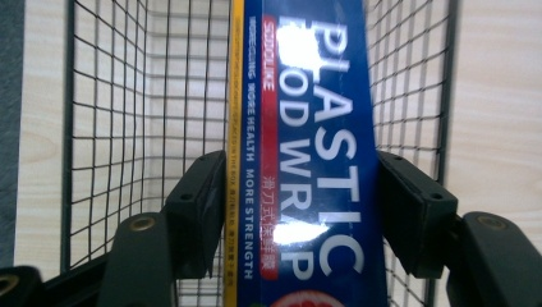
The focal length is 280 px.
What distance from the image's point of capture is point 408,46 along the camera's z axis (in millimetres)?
189

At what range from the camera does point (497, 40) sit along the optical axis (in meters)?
0.193

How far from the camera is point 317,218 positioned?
7.2 centimetres

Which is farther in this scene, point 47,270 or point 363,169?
point 47,270

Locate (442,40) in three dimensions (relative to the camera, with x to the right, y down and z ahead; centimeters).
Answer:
(11.9, -7.8, 19.0)

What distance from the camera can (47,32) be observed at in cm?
17.0

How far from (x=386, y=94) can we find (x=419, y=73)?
0.091 ft

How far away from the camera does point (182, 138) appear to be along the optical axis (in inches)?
7.07

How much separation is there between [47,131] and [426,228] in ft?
0.690

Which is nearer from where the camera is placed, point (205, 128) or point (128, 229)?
point (128, 229)

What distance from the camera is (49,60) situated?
0.171m

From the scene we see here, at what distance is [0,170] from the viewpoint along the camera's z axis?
76.3cm

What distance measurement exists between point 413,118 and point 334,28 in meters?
0.133

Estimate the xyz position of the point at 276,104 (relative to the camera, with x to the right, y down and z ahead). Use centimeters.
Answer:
(0.2, -1.4, 7.8)

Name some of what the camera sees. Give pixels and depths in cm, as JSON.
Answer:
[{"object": "plastic wrap box", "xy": [313, 159], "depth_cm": 7.6}]

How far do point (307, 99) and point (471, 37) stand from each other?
18.3cm

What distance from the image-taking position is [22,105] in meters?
0.171

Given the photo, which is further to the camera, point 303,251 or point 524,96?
point 524,96
